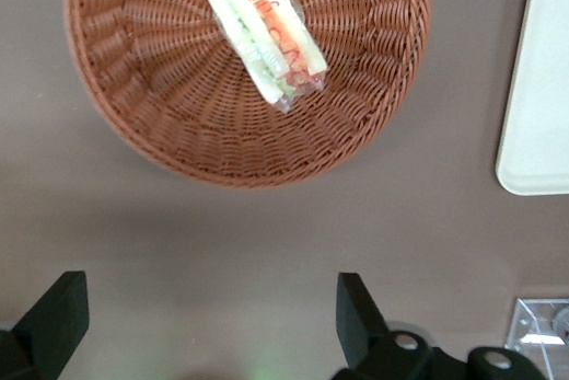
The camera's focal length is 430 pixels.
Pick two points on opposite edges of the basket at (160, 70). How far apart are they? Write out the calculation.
True size ≈ 29.1 cm
Edges: (68, 30), (427, 30)
Apparent size = 427 - 68 = 359 px
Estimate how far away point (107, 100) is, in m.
0.37
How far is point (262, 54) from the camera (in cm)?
29.6
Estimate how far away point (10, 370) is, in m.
0.09
